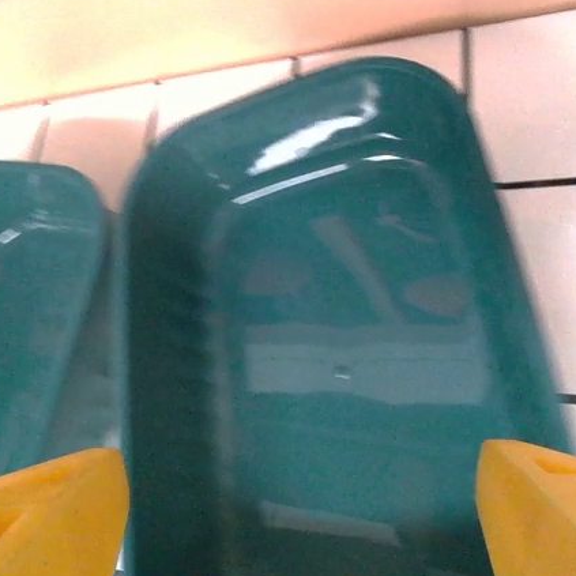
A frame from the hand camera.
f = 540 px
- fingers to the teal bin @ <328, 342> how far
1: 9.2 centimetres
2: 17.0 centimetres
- 2
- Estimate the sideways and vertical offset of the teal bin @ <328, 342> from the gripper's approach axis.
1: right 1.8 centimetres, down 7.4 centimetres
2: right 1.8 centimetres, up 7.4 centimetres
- 1
